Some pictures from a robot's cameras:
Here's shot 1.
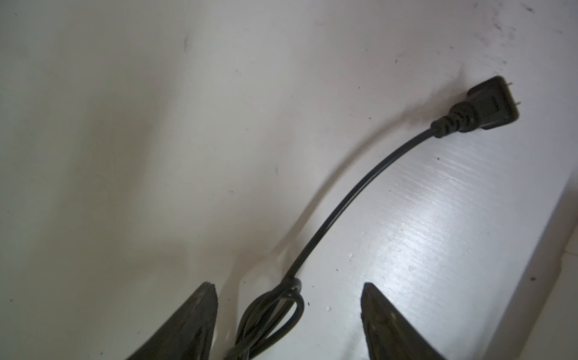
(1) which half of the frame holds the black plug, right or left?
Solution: right
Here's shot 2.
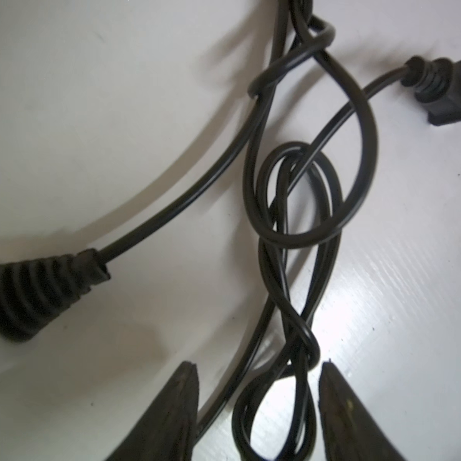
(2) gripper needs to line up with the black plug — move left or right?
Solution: right
